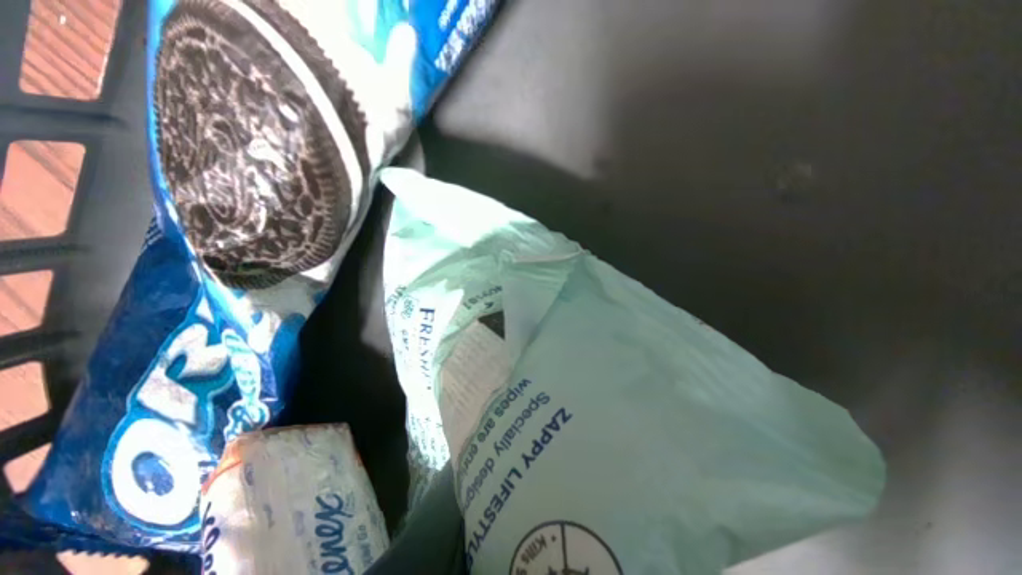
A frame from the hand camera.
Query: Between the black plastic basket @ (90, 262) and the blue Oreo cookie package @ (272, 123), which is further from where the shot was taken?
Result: black plastic basket
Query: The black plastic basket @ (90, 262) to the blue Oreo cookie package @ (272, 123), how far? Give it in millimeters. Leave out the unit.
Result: 93
